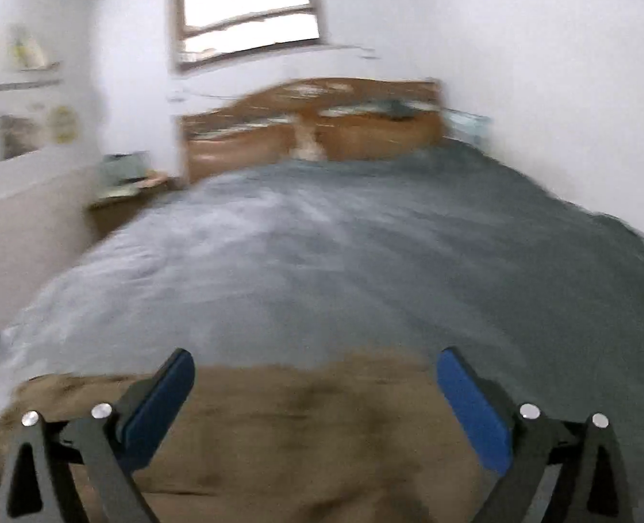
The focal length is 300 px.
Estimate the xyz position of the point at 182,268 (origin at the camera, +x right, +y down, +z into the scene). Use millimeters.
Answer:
(-341, 18, 668)

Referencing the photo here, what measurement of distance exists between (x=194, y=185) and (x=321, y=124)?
934 millimetres

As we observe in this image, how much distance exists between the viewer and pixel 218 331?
439 millimetres

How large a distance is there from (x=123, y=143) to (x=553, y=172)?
9.178 feet

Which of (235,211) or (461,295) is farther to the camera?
(235,211)

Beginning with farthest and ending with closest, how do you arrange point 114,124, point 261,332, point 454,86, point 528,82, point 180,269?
point 114,124 → point 454,86 → point 528,82 → point 180,269 → point 261,332

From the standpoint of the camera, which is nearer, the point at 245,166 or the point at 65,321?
the point at 65,321

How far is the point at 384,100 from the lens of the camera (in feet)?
5.650

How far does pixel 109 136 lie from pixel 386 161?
2.219m

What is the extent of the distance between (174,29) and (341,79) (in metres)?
1.388

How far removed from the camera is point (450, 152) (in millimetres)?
1486

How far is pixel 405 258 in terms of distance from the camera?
0.597 metres

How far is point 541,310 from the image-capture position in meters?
0.373

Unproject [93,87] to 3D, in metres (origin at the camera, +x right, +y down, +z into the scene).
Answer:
(-1.901, -1.469, 1.592)

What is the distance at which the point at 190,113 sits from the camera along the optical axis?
181.7cm

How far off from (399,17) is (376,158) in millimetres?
1137

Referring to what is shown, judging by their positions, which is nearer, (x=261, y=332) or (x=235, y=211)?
(x=261, y=332)

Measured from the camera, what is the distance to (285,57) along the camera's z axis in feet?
5.479

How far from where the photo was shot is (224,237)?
0.838 metres

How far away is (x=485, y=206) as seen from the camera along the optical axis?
31.75 inches

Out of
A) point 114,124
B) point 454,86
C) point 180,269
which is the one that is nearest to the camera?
point 180,269

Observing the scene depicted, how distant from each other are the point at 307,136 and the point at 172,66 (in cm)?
123.5

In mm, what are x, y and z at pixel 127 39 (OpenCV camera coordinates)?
(-1587, -1840, 1515)
